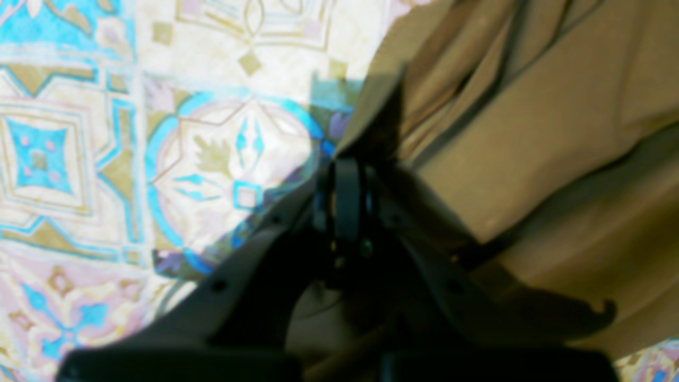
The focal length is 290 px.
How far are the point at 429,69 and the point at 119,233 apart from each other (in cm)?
15.1

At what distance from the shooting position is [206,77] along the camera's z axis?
4.49 inches

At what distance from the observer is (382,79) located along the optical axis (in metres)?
0.11

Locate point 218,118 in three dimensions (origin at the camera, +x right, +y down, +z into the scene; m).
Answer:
(-0.052, -0.031, 0.118)

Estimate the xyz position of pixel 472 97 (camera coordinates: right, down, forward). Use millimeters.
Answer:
(49, -37, 112)

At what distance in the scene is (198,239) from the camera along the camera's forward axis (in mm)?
132

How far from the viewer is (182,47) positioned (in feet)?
0.36

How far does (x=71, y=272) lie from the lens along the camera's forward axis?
13.5 centimetres

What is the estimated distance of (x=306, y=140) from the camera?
122 millimetres

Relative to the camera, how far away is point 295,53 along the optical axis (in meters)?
0.11

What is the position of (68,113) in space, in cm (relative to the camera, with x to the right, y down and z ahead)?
(-11.4, -3.3, 11.6)

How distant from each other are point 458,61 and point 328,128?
55 mm

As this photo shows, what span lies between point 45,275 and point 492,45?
8.70 inches

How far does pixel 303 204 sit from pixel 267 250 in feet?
0.08

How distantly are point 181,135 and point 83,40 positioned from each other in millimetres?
49

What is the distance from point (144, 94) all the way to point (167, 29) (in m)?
0.03

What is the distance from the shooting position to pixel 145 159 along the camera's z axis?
0.401 feet

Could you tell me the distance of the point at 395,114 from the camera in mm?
109
